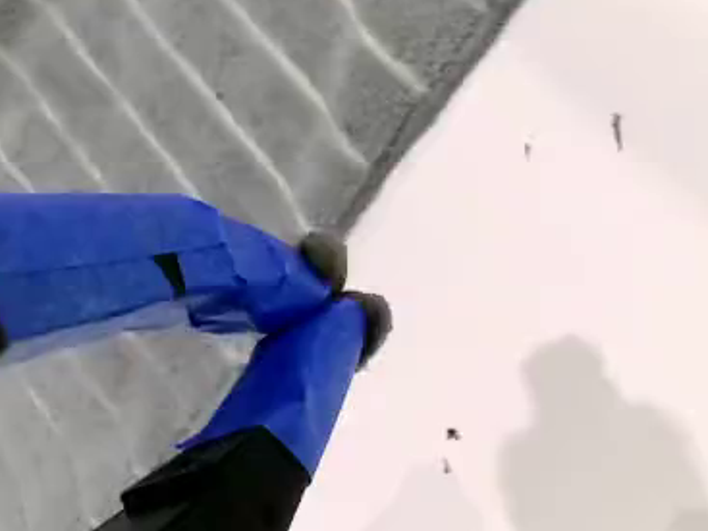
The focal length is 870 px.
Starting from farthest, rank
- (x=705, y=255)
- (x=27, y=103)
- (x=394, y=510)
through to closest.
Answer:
1. (x=27, y=103)
2. (x=394, y=510)
3. (x=705, y=255)

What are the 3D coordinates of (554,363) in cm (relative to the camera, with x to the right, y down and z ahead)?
(4.8, 2.4, 20.6)

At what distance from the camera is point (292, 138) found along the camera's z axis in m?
0.243

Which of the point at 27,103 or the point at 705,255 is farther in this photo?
the point at 27,103

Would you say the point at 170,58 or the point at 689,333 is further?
the point at 170,58

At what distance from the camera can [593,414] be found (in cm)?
20.2

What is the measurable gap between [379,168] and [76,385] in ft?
0.447

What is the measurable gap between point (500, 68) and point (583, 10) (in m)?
0.024

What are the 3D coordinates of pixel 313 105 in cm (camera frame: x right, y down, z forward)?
(-1.1, -4.4, 23.7)

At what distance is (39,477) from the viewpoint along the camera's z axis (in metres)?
0.307

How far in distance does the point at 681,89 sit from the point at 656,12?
18 millimetres

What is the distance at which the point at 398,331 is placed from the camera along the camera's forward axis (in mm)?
231

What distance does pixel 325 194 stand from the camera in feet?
0.781

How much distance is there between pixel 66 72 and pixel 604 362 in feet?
0.638

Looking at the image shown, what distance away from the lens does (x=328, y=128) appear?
0.771ft

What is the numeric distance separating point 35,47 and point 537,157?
0.180 m

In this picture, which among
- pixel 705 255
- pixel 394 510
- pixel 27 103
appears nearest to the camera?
pixel 705 255

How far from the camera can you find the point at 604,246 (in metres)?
0.196

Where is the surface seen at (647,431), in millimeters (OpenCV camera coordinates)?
(66, 38, 195)

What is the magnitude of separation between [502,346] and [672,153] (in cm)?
6.3

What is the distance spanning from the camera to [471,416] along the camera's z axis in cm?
22.0

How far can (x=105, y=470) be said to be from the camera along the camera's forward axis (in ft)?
0.946

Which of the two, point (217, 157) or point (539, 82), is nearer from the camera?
point (539, 82)
